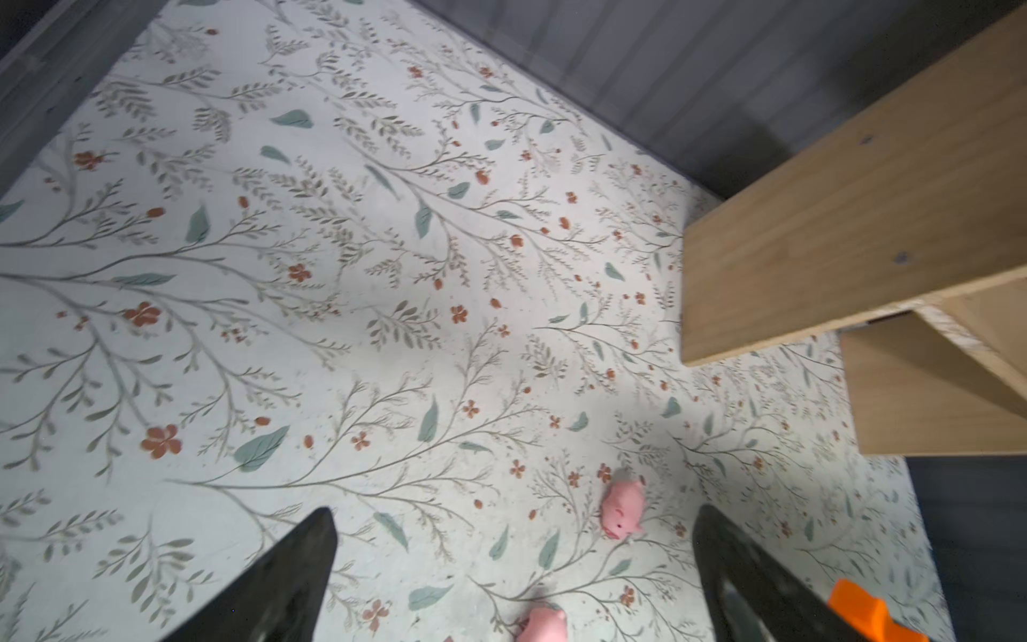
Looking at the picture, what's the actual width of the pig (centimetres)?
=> 3.7 cm.
